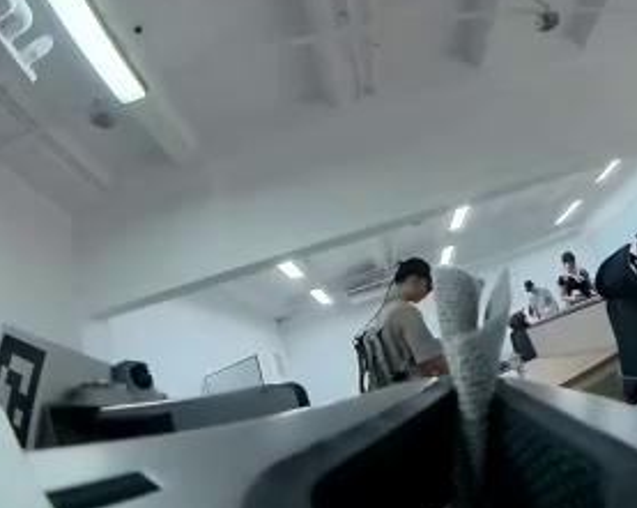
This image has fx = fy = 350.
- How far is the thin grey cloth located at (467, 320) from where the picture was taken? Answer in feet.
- 0.3 feet.
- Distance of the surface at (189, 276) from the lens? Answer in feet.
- 9.7 feet.
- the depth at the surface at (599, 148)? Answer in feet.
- 7.7 feet.
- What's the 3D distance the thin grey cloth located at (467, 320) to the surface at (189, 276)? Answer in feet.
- 10.0 feet.
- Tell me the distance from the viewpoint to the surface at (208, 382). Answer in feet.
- 14.6 feet.
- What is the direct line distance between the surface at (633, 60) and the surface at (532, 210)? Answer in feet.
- 9.1 feet.
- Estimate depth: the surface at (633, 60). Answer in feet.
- 7.9 feet.
